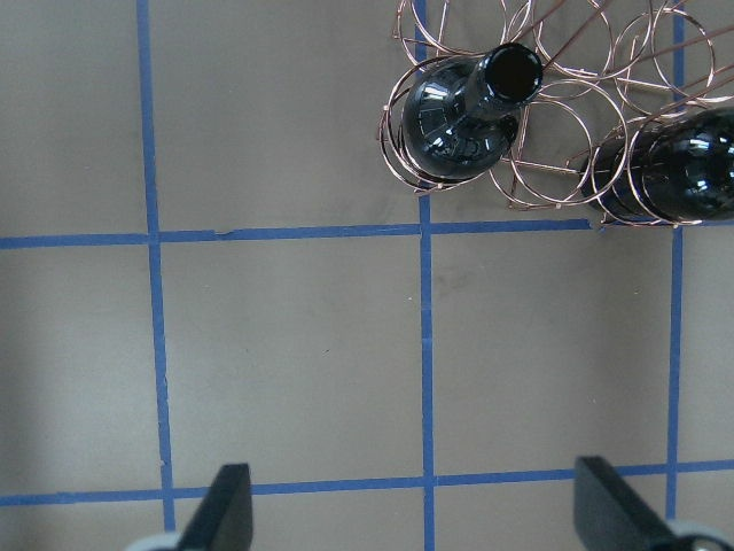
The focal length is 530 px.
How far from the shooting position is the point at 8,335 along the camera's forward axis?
475 millimetres

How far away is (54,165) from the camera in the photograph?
0.46 metres

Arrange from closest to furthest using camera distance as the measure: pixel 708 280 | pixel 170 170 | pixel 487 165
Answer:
pixel 487 165 → pixel 170 170 → pixel 708 280

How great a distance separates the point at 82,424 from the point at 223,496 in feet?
1.43

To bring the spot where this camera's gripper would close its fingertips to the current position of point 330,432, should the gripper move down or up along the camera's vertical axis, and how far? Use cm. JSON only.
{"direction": "down", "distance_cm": 9.0}

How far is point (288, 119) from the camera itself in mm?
470

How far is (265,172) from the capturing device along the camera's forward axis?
47.3 centimetres

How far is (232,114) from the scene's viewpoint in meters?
0.47

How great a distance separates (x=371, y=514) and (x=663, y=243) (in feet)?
1.23

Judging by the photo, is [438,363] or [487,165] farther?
[438,363]

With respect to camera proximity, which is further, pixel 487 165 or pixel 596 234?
pixel 596 234

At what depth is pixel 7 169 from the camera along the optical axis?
46.2cm

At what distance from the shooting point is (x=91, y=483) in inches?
19.26

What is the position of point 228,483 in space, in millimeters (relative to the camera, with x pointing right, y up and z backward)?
(-36, -52, -131)

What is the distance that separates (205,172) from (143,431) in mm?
243

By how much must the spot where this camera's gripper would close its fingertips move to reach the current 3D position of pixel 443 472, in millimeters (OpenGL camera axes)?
(55, -130, -344)

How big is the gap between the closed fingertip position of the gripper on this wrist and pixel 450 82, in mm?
224

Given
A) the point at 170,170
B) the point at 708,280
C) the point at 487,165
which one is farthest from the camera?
the point at 708,280

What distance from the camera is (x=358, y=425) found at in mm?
496

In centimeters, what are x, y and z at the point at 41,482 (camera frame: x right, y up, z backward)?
(-30.7, -19.5, -48.7)

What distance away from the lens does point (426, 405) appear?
497mm

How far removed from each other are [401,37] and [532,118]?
138mm

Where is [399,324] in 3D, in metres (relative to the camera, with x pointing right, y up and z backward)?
(0.024, -0.048, -0.490)

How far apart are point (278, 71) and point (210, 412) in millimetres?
314

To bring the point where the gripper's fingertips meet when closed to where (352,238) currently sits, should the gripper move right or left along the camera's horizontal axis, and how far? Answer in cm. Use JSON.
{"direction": "left", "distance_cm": 3.0}

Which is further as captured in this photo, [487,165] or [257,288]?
[257,288]

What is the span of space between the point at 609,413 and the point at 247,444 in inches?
13.55
